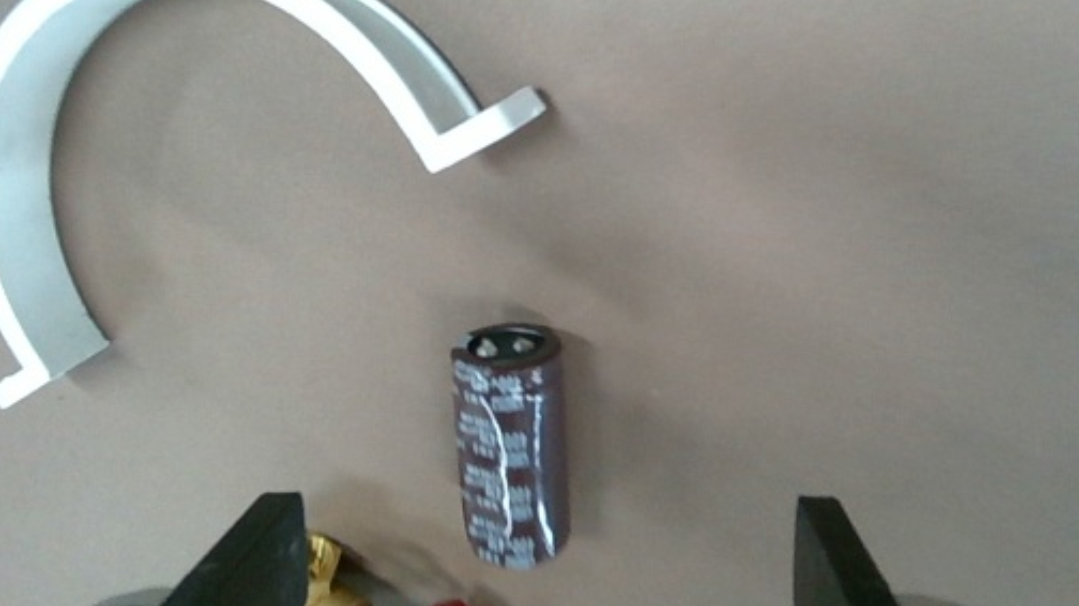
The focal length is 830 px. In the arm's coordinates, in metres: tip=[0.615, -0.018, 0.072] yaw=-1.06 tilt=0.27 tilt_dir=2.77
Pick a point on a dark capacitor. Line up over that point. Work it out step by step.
Dark capacitor: at (512, 446)
Going straight down, the gripper lands at: (620, 380)
Gap right in the picture ≈ -0.024 m
Gap up in the picture ≈ -0.008 m
Picture right, in the arm's axes = (cos(yaw), sin(yaw)) = (cos(-1.06), sin(-1.06)) = (0.489, -0.872)
Picture up, in the arm's axes = (-sin(yaw), cos(yaw)) = (0.872, 0.489)
Move = gap right × picture right + gap up × picture up = -0.024 × (0.489, -0.872) + (-0.008) × (0.872, 0.489) = (-0.019, 0.017) m
Goal = tip + move = (0.615, -0.018) + (-0.019, 0.017) = (0.596, -0.001) m
Length of the move = √((-0.019)² + 0.017²) = 0.025 m
Lined up already (within 0.02 m)? 0.025 ≥ 0.02, so no
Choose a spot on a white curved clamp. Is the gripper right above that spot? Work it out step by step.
White curved clamp: at (20, 140)
Going straight down, the gripper lands at: (620, 380)
Gap right in the picture ≈ -0.177 m
Gap up in the picture ≈ 0.068 m
Picture right, in the arm's axes = (cos(yaw), sin(yaw)) = (cos(-1.06), sin(-1.06)) = (0.489, -0.872)
Picture up, in the arm's axes = (-sin(yaw), cos(yaw)) = (0.872, 0.489)
Move = gap right × picture right + gap up × picture up = -0.177 × (0.489, -0.872) + 0.068 × (0.872, 0.489) = (-0.027, 0.188) m
Goal = tip + move = (0.615, -0.018) + (-0.027, 0.188) = (0.588, 0.170) m
Length of the move = √((-0.027)² + 0.188²) = 0.190 m
Lined up (within 0.02 m)? 0.190 ≥ 0.02, so no
